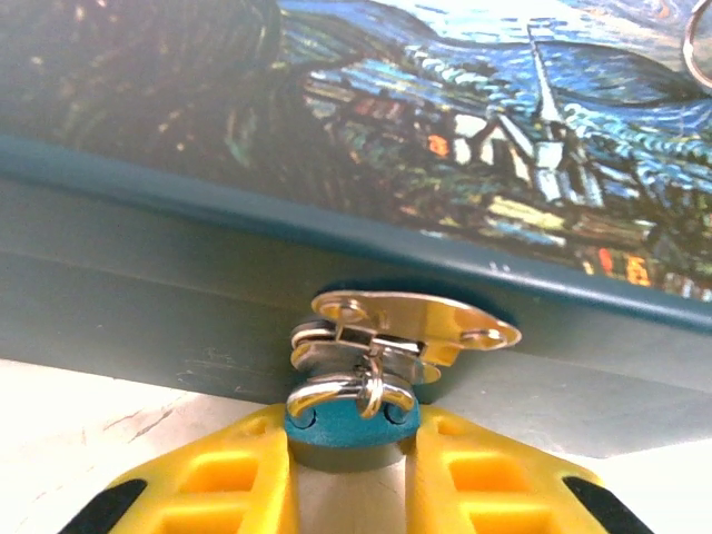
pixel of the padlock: (334, 428)
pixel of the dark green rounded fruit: No dark green rounded fruit in view
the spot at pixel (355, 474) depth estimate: 10 cm
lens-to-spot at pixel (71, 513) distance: 8 cm
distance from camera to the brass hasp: 6 cm
